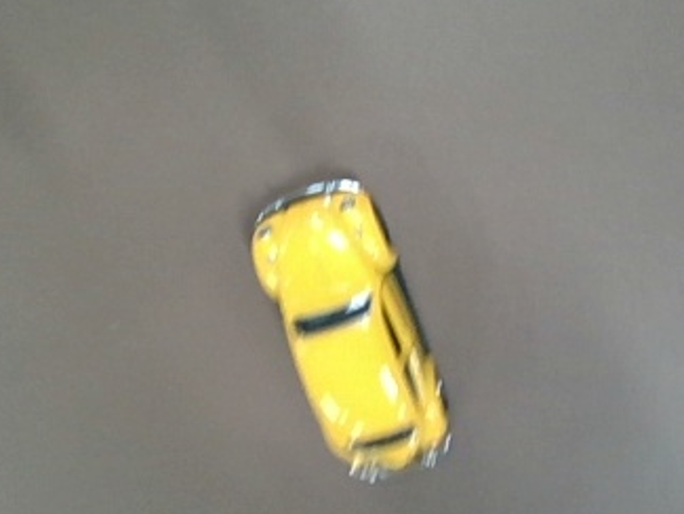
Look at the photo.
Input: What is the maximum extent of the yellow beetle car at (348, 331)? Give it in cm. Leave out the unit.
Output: 10.9
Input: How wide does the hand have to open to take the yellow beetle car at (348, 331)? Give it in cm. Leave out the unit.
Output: 4.8
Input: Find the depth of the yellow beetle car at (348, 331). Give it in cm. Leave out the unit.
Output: 27.7
